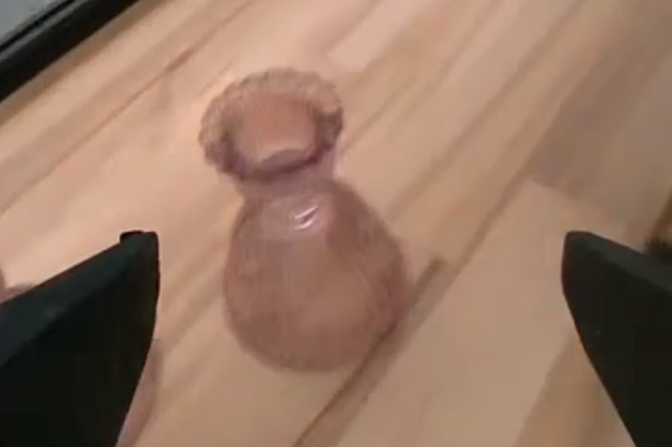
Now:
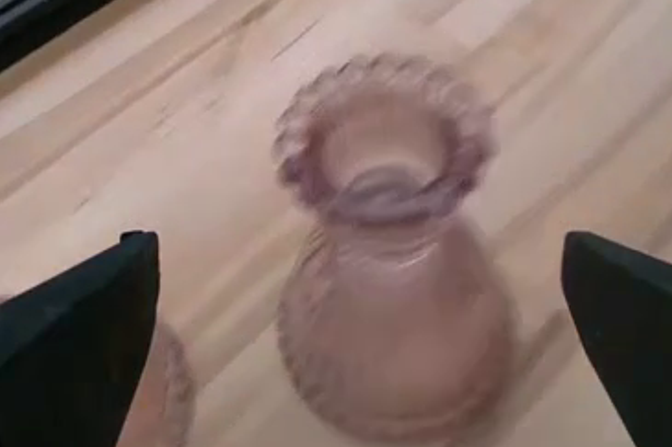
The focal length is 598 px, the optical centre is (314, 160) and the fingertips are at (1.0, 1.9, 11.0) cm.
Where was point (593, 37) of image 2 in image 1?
[451, 53]
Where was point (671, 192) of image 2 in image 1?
[515, 160]
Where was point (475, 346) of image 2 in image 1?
[374, 287]
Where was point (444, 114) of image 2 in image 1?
[314, 104]
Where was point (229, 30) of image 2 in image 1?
[160, 75]
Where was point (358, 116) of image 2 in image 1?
[256, 115]
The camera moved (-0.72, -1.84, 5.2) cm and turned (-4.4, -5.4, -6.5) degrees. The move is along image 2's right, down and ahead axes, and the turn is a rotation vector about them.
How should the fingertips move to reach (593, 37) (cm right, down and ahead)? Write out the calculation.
In image 1: (451, 53)
Lens distortion: small
Corrected for the turn = (451, 53) rotated by (4.4, 5.4, 6.5) degrees = (529, 22)
Shift in x = 529 - 593 = -64 px
Pixels from centre = 529 - 314 = 215 px
Depth = (focal length · move right - pixels from centre · move ahead) / shift = (598 · (-0.72) - 215 · 5.2) / (-64) = (-430.56 - 1118) / (-64) = -1548.56 / (-64) = 24.2 cm
Right of the camera = (x - centre x) · depth / focal length = (593 - 314) · 24.2 / 598 = 11.3 cm
Down from the camera = (y - centre y) · depth / focal length = (37 - 160) · 24.2 / 598 = -5.0 cm
Offset = (right, down, depth) - fingertips = (11.3, -5.0, 24.2) - (1.0, 1.9, 11.0) = (10.3, -6.9, 13.2) cm
Would the fingertips close on that exact spot? no
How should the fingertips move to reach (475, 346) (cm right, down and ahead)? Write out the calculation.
In image 1: (374, 287)
Lens distortion: small
Corrected for the turn = (374, 287) rotated by (4.4, 5.4, 6.5) degrees = (418, 250)
Shift in y = 250 - 346 = -96 px
Pixels from centre = 250 - 160 = 90 px
Depth = (focal length · move down - pixels from centre · move ahead) / shift = (598 · (-1.84) - 90 · 5.2) / (-96) = (-1100.32 - 468) / (-96) = -1568.32 / (-96) = 16.3 cm
Right of the camera = (x - centre x) · depth / focal length = (475 - 314) · 16.3 / 598 = 4.4 cm
Down from the camera = (y - centre y) · depth / focal length = (346 - 160) · 16.3 / 598 = 5.1 cm
Offset = (right, down, depth) - fingertips = (4.4, 5.1, 16.3) - (1.0, 1.9, 11.0) = (3.4, 3.2, 5.3) cm
Would the fingertips close on that exact spot? no
